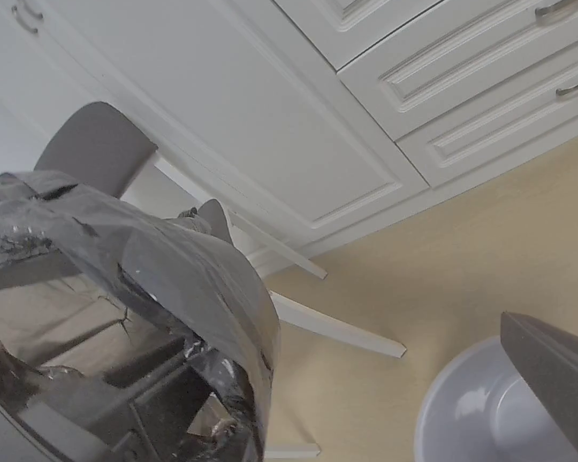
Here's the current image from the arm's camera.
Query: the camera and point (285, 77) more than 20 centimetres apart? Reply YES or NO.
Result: YES.
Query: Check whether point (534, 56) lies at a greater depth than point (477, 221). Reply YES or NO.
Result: NO.
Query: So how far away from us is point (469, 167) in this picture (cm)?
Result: About 52.6 centimetres.
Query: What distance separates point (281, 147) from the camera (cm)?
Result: About 58.9 centimetres.
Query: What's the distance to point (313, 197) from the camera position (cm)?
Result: About 70.6 centimetres.
